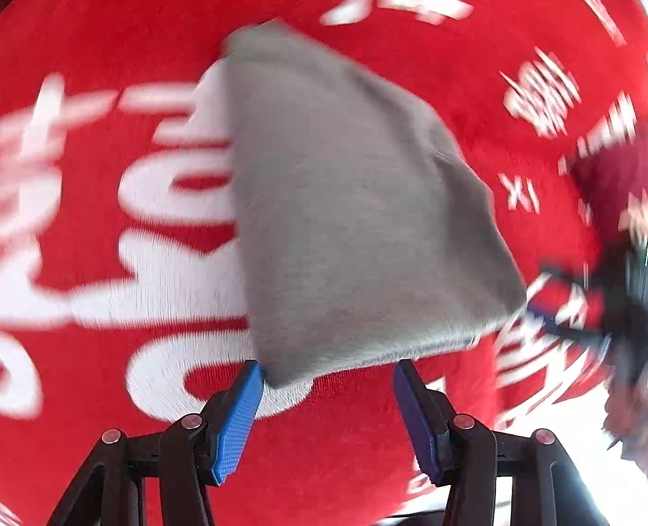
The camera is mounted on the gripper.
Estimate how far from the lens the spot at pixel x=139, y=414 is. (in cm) 15
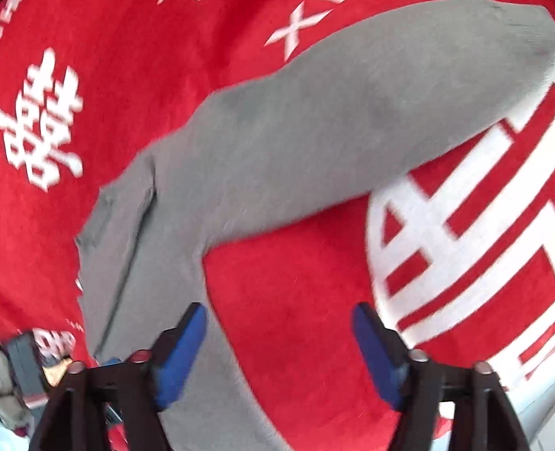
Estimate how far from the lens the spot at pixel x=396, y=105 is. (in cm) 12
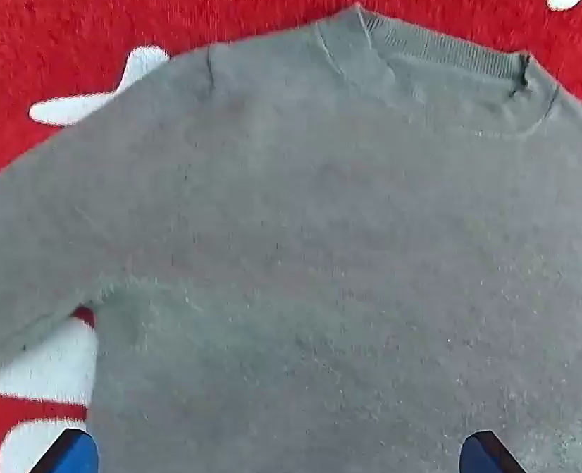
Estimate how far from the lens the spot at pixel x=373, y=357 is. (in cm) 21
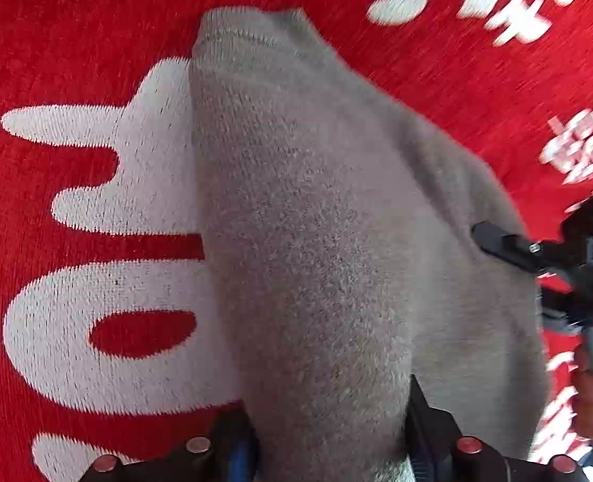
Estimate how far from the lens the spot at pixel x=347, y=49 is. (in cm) 19
